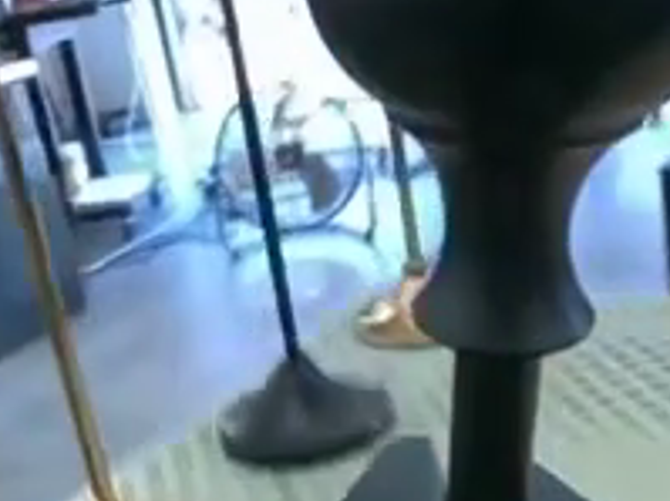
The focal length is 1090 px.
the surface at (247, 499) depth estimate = 41.0 cm
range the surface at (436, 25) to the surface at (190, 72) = 491.4 cm
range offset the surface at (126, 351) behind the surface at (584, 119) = 334.1 cm
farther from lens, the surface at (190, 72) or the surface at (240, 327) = The surface at (190, 72)
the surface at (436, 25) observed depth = 7.0 cm
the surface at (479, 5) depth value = 6.9 cm
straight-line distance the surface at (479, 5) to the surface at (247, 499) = 36.1 cm
